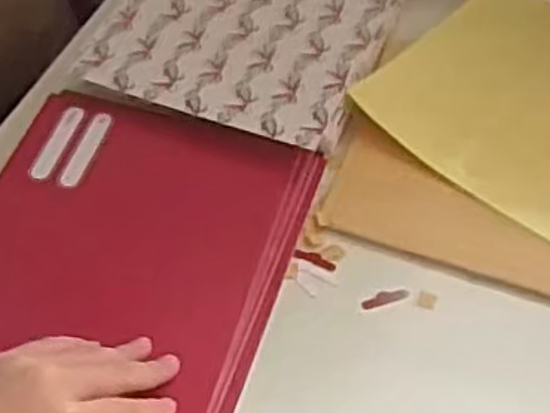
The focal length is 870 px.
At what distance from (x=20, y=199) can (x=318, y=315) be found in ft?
0.64

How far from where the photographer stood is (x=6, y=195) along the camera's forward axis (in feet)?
1.72

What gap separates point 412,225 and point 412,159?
0.05 meters

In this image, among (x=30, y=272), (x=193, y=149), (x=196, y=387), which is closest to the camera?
(x=196, y=387)

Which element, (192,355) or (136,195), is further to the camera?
(136,195)

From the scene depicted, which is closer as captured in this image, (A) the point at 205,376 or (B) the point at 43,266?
(A) the point at 205,376

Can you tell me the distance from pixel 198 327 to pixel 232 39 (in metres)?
0.22

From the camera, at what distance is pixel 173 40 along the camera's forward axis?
59.3 centimetres

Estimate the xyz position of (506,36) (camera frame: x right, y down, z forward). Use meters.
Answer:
(0.165, -0.122, 0.643)

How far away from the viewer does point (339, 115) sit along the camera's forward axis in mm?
562

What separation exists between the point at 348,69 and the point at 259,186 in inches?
4.42

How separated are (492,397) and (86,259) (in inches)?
9.61

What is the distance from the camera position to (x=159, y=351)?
0.45m

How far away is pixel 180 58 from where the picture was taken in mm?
581

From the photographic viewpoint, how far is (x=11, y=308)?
0.47 metres

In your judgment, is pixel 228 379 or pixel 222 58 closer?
pixel 228 379

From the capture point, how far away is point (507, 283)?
0.51 m

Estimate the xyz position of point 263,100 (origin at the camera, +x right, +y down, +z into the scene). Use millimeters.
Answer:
(-7, -68, 559)

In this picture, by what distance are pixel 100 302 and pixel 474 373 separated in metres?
0.21

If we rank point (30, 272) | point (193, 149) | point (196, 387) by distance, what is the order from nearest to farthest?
point (196, 387)
point (30, 272)
point (193, 149)

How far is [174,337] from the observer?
0.46 metres

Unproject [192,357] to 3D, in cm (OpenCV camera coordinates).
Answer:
(-4.3, 7.9, 45.2)

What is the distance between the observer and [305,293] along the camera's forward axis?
50.0cm
